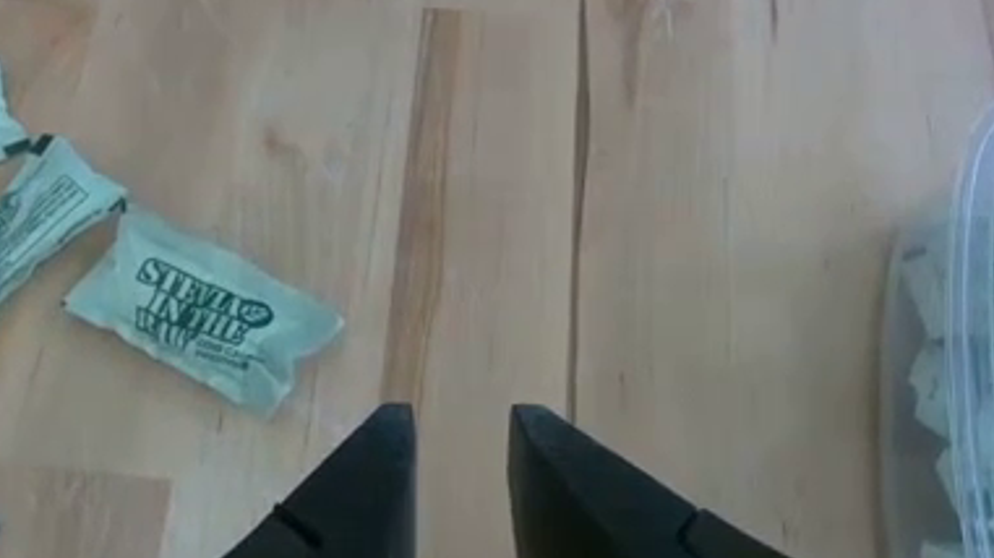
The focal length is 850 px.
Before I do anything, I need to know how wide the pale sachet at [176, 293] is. 1.1 inches.
